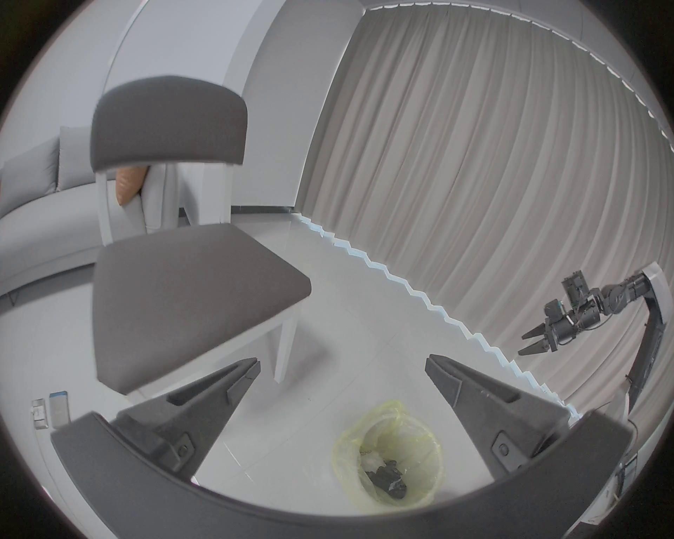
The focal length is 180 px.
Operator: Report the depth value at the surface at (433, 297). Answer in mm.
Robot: About 1358mm.
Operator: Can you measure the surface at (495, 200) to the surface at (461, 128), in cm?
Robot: About 57.0cm.
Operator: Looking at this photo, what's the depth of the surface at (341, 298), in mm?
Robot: About 1079mm.
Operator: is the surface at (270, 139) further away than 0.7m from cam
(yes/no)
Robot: Yes.
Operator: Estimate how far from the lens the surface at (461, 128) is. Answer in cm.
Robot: About 92.9cm.
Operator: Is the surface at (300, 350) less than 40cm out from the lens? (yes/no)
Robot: No.
